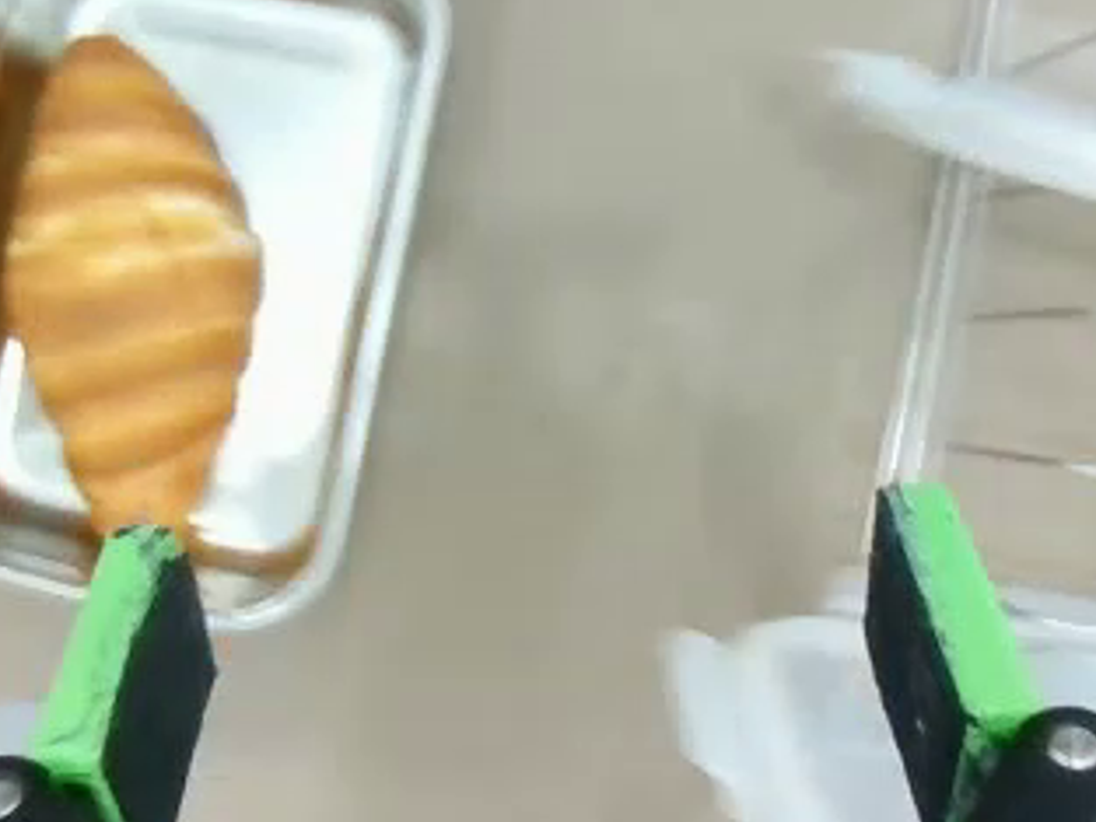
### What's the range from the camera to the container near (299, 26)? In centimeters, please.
36.7 centimeters

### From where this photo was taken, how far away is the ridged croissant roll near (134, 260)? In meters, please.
0.321 meters

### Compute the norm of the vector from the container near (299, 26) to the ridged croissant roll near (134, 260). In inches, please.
3.5 inches

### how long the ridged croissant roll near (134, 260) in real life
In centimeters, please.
12.6 centimeters

